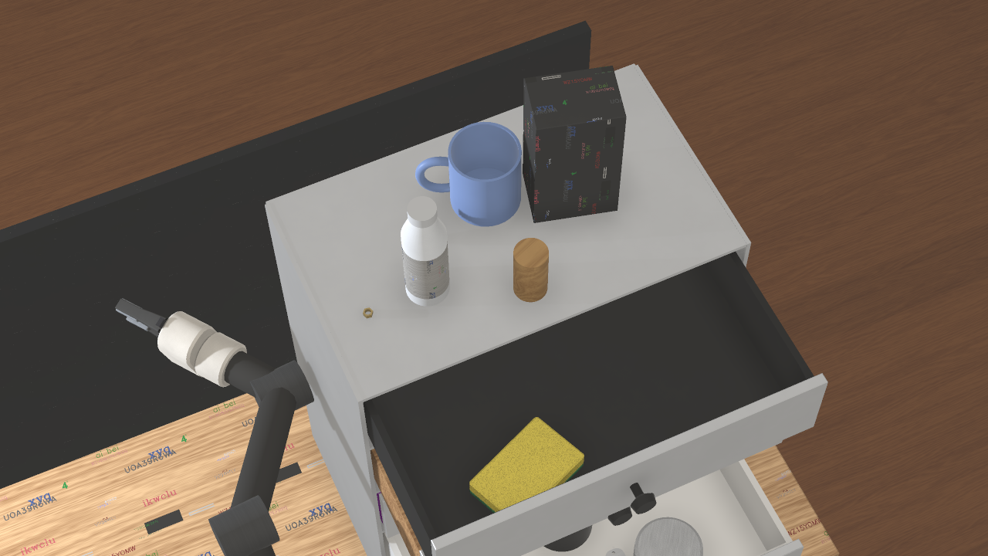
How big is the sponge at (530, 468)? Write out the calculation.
True span ≈ 11.3 cm
Edges: (490, 509), (563, 437)
Apparent span = sqrt((563 - 490)^2 + (509 - 437)^2) = 103 px
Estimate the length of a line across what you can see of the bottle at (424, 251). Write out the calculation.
True span ≈ 4.7 cm
Edges: (402, 253), (447, 249)
Apparent span = sqrt((447 - 402)^2 + (253 - 249)^2) = 45 px
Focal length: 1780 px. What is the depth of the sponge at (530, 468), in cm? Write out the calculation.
Distance from the camera = focal length * true span / apparent span = 1780 * 11.3 / 103 = 195.3 cm
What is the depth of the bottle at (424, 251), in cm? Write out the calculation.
Distance from the camera = focal length * true span / apparent span = 1780 * 4.7 / 45 = 185.9 cm
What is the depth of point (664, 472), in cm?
186.7
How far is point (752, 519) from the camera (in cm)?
224.3
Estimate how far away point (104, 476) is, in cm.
243.1
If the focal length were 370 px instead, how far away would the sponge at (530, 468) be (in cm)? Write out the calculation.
Distance from the camera = focal length * true span / apparent span = 370 * 11.3 / 103 = 40.6 cm
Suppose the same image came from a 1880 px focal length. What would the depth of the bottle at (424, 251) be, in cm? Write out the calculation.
Distance from the camera = focal length * true span / apparent span = 1880 * 4.7 / 45 = 196.4 cm
